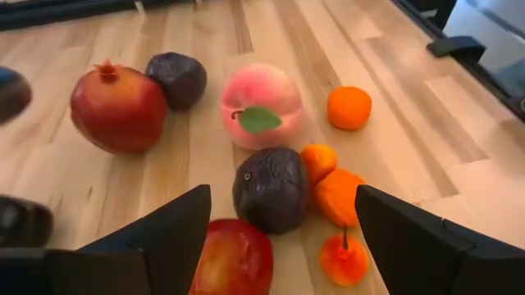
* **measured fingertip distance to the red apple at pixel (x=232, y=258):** 2.6 inches.
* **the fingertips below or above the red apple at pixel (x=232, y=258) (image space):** Above.
